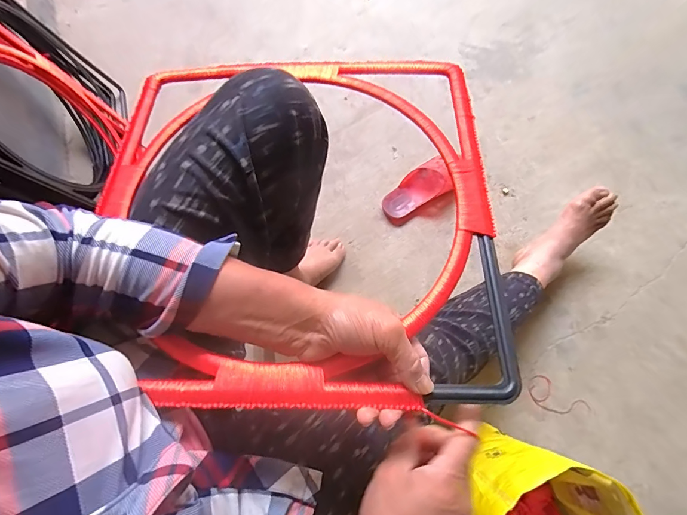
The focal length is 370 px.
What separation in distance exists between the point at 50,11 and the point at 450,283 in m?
1.427

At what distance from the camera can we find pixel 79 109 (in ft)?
2.713

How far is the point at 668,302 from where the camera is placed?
775 mm

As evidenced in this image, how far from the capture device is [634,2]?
1.029m

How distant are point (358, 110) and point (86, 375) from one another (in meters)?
0.872

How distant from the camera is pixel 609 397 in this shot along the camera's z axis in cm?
72.2

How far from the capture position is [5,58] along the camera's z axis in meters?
0.662

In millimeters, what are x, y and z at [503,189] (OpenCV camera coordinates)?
(380, -163, 870)

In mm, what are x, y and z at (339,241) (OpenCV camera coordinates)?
(-9, -35, 820)

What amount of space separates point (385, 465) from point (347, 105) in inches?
34.77

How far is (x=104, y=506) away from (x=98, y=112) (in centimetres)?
91.5

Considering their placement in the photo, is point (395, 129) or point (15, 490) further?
point (395, 129)

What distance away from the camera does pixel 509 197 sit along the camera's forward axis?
34.09 inches

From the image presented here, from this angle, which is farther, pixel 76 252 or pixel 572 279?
pixel 572 279

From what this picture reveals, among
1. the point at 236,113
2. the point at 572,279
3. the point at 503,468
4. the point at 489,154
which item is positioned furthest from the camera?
the point at 489,154

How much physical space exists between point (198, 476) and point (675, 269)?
98.8 cm

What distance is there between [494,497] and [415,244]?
0.492m

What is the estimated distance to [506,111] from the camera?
93.5 centimetres

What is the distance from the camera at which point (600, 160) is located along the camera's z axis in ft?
2.883

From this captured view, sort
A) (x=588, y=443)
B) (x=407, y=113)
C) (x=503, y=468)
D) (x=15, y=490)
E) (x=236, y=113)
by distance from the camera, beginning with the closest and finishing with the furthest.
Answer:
(x=15, y=490)
(x=236, y=113)
(x=407, y=113)
(x=503, y=468)
(x=588, y=443)

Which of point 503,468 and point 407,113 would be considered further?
point 503,468

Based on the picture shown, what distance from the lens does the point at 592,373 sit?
28.88 inches

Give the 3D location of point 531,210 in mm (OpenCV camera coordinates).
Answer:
(437, -110, 849)
